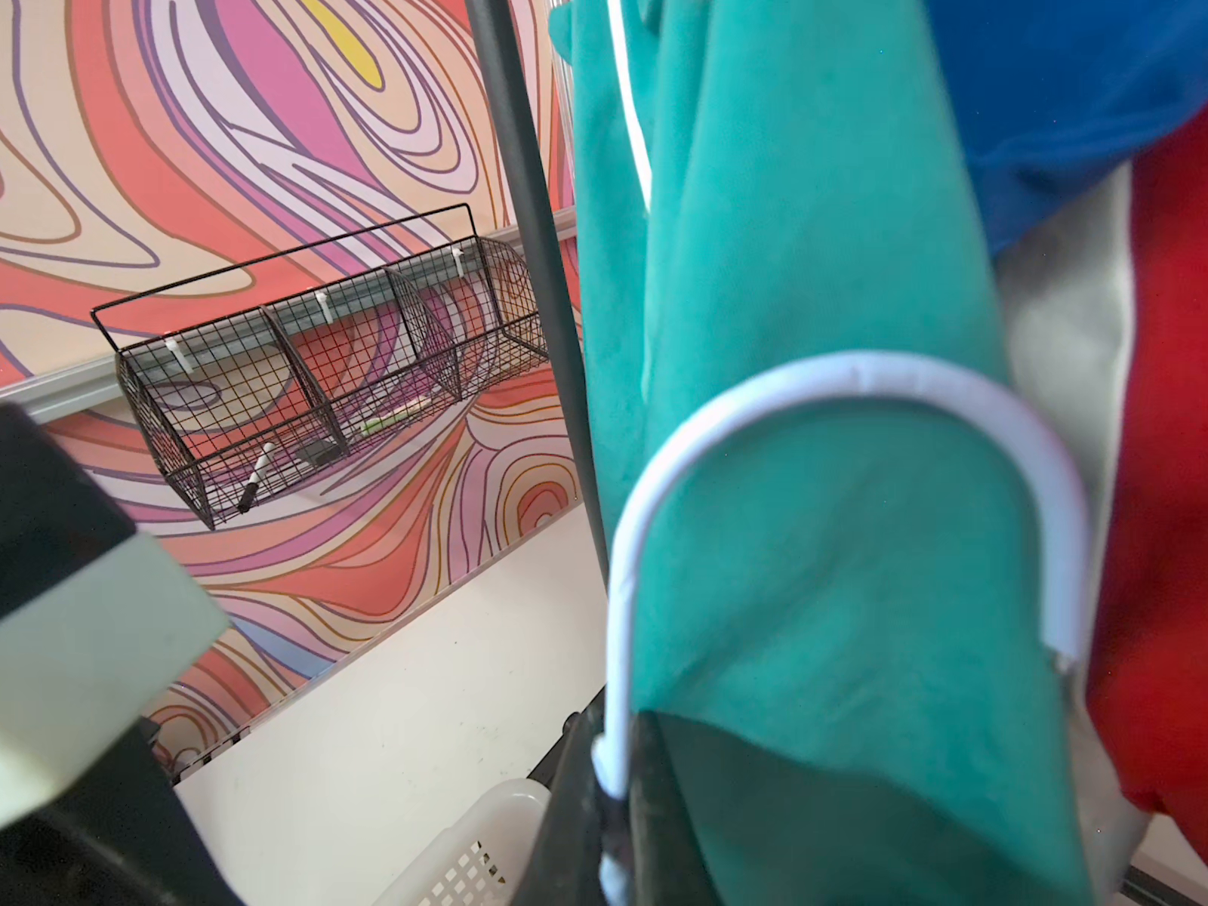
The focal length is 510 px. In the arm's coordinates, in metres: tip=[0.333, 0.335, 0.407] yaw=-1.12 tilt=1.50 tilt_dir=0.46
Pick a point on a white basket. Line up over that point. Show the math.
White basket: pixel (497, 851)
Going straight down, the gripper lands at: (625, 741)
Gap right in the image: about -0.137 m
Gap up in the image: about 0.132 m (measured in the arm's xy plane; from this camera angle, the point appears below the landing spot)
Image right, in the arm's axes = (cos(yaw), sin(yaw)) = (cos(-1.12), sin(-1.12)) = (0.436, -0.900)
Image up, in the arm's axes = (-sin(yaw), cos(yaw)) = (0.900, 0.436)
Move = gap right * image right + gap up * image up = -0.137 * (0.436, -0.900) + 0.132 * (0.900, 0.436) = (0.059, 0.181) m
Target = tip + move = (0.333, 0.335) + (0.059, 0.181) = (0.392, 0.516) m
Distance to move = sqrt(0.059^2 + 0.181^2) = 0.190 m
Lined up before the move (within 0.02 m)? 0.190 >= 0.02, so no
